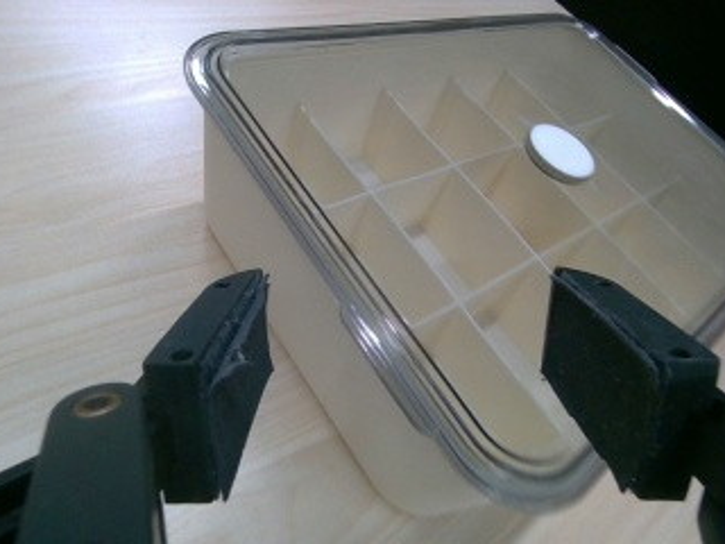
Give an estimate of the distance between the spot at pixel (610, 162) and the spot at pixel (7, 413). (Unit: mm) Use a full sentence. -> The spot at pixel (610, 162) and the spot at pixel (7, 413) sit about 359 millimeters from each other.
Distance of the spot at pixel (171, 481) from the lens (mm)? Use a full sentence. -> In this image, the depth of the spot at pixel (171, 481) is roughly 71 millimeters.
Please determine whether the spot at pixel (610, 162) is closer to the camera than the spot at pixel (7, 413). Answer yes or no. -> No
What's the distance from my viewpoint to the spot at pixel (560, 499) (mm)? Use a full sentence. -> The picture puts the spot at pixel (560, 499) at a depth of 132 millimeters.
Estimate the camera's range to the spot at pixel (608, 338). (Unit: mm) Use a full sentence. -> Judging by eye, the spot at pixel (608, 338) is 79 millimeters from the camera.
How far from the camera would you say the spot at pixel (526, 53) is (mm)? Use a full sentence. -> Measured from the camera, the spot at pixel (526, 53) is 337 millimeters away.
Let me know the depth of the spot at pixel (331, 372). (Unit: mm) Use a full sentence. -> From where the picture was taken, the spot at pixel (331, 372) is about 184 millimeters away.
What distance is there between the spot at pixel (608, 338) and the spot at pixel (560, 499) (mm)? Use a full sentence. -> distance from the spot at pixel (608, 338) to the spot at pixel (560, 499) is roughly 74 millimeters
